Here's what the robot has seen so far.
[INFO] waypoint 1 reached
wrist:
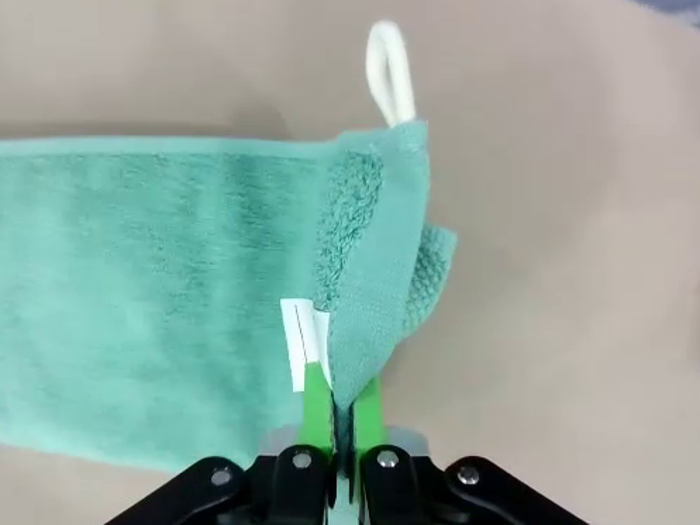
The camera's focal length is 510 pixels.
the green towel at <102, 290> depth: 231 mm
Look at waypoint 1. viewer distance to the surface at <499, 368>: 280 mm
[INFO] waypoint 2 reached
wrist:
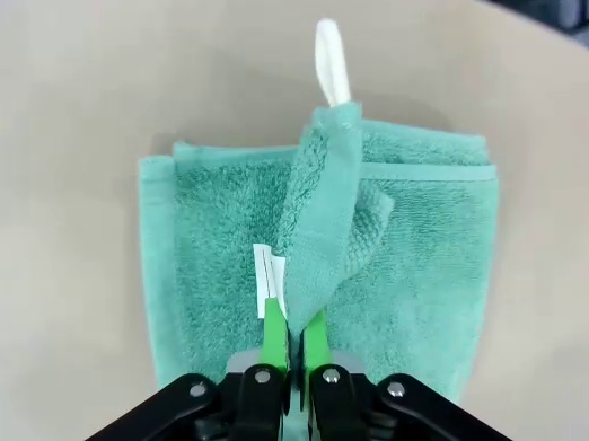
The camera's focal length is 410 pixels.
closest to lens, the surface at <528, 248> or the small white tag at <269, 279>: the small white tag at <269, 279>
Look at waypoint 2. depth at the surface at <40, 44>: 175 mm
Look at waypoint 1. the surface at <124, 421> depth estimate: 251 mm
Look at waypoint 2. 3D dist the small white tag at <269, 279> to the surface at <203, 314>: 72 mm
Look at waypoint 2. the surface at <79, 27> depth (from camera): 176 mm
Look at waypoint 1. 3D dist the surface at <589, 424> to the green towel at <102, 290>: 306 mm
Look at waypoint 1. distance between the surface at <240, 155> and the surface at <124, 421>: 157 mm
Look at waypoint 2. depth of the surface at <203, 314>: 195 mm
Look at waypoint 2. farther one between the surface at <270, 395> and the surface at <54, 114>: the surface at <54, 114>
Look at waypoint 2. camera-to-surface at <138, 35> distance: 182 mm
